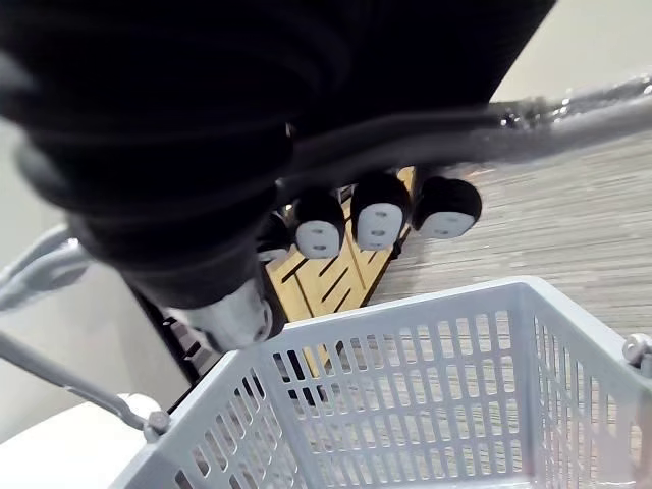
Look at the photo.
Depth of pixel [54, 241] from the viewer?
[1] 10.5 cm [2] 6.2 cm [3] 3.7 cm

[1] 10.5 cm

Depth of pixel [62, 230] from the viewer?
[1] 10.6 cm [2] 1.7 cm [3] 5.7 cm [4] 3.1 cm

[1] 10.6 cm

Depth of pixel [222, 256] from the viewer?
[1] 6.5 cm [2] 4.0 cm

[1] 6.5 cm

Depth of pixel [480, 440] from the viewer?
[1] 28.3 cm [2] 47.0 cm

[1] 28.3 cm

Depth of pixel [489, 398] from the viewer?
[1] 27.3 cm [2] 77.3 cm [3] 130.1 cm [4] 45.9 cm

[1] 27.3 cm

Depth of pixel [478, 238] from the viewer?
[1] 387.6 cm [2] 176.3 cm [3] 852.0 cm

[2] 176.3 cm

